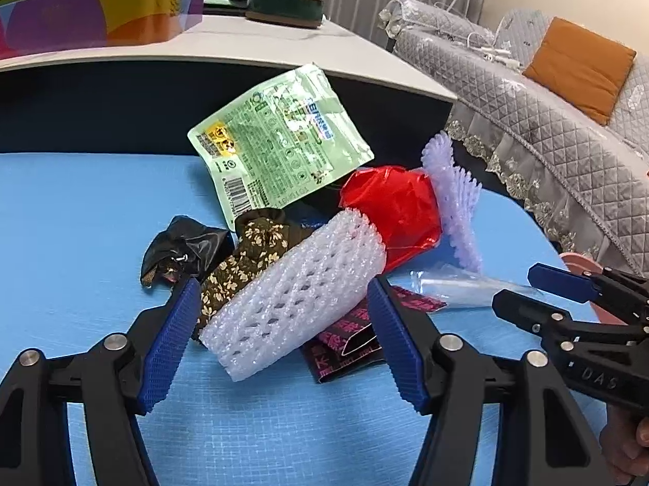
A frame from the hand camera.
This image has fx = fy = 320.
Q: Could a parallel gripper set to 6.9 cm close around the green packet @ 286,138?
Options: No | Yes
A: No
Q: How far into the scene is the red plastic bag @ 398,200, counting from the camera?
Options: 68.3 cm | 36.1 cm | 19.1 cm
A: 19.1 cm
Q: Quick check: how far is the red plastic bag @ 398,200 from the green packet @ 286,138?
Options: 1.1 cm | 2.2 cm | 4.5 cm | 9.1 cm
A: 9.1 cm
